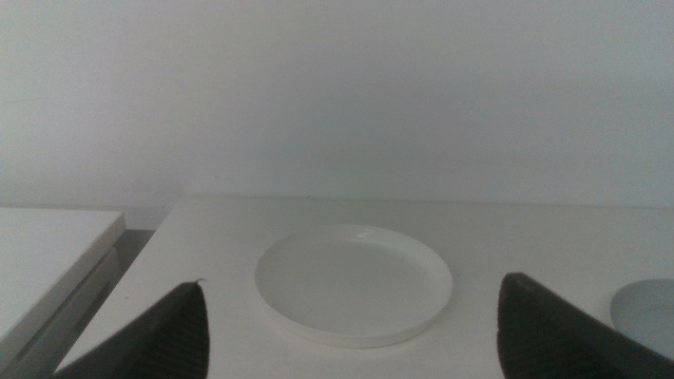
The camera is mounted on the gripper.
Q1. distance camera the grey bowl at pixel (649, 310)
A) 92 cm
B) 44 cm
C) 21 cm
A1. B)

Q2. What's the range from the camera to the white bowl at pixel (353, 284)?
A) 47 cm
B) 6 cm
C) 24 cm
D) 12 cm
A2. A)

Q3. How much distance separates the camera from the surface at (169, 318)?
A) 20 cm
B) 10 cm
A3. B)

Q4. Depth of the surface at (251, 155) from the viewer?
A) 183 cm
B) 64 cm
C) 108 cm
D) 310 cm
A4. B)

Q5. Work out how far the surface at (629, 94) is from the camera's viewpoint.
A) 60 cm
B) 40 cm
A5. A)

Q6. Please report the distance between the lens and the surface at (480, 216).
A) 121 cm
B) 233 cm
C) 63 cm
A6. C)

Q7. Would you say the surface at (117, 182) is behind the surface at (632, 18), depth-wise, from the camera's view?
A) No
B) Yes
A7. B)

